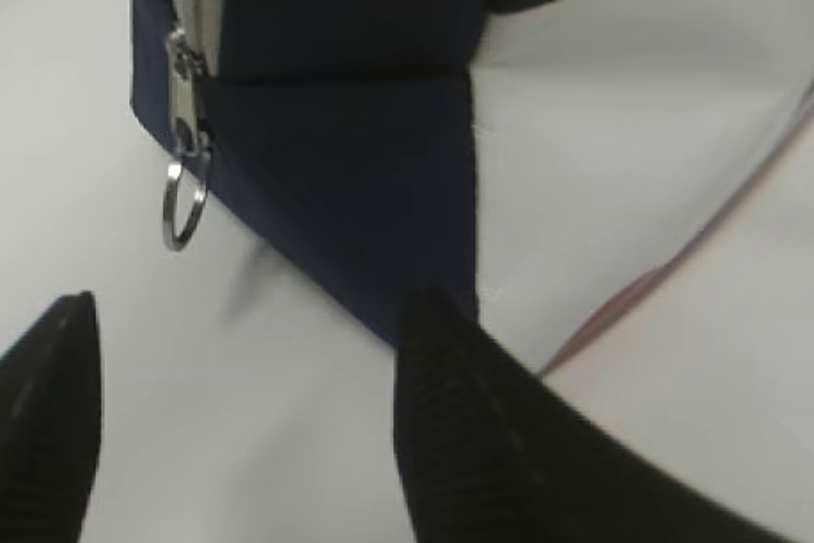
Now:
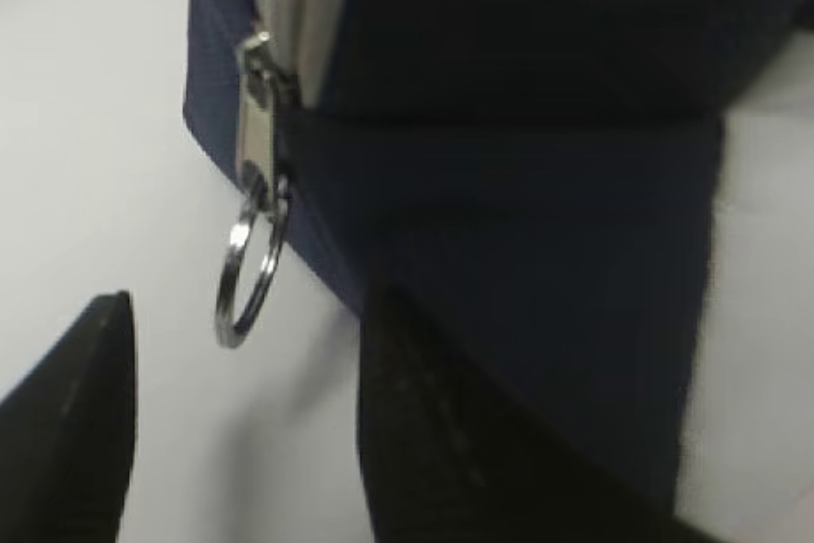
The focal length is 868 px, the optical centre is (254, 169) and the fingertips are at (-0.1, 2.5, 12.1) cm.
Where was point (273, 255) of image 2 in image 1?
[203, 192]
